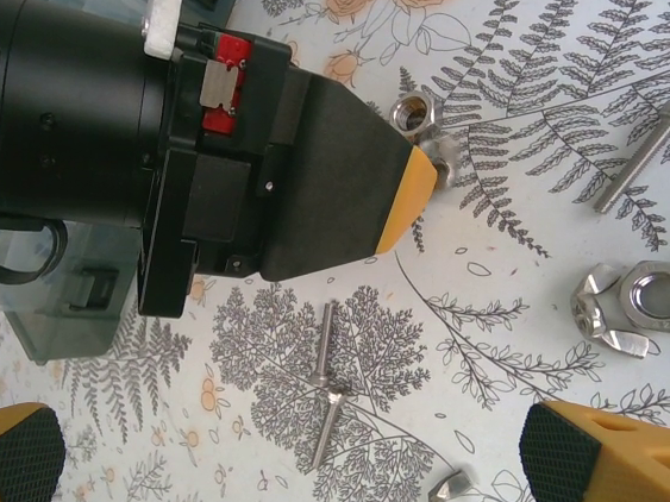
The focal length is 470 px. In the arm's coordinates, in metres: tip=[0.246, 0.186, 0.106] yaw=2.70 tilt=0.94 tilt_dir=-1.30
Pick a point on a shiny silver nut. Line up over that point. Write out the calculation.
Shiny silver nut: at (414, 113)
Where the gripper would land: (470, 393)
Gap right in the image ≈ -0.012 m
Gap up in the image ≈ 0.107 m
Image right, in the arm's axes = (cos(yaw), sin(yaw)) = (cos(2.70), sin(2.70)) = (-0.904, 0.427)
Image up, in the arm's axes = (-sin(yaw), cos(yaw)) = (-0.427, -0.904)
Move = gap right × image right + gap up × image up = -0.012 × (-0.904, 0.427) + 0.107 × (-0.427, -0.904) = (-0.035, -0.102) m
Target = tip + move = (0.246, 0.186) + (-0.035, -0.102) = (0.211, 0.084) m
Distance to move = √((-0.035)² + (-0.102)²) = 0.108 m
Lined up to begin with (within 0.02 m)? 0.108 ≥ 0.02, so no
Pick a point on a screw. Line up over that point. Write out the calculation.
Screw: at (652, 145)
Where the gripper would land: (470, 393)
Gap right in the image ≈ 0.060 m
Gap up in the image ≈ 0.072 m
Image right, in the arm's axes = (cos(yaw), sin(yaw)) = (cos(2.70), sin(2.70)) = (-0.904, 0.427)
Image up, in the arm's axes = (-sin(yaw), cos(yaw)) = (-0.427, -0.904)
Move = gap right × image right + gap up × image up = 0.060 × (-0.904, 0.427) + 0.072 × (-0.427, -0.904) = (-0.085, -0.039) m
Target = tip + move = (0.246, 0.186) + (-0.085, -0.039) = (0.161, 0.147) m
Distance to move = √((-0.085)² + (-0.039)²) = 0.094 m
Lined up to begin with (within 0.02 m)? 0.094 ≥ 0.02, so no
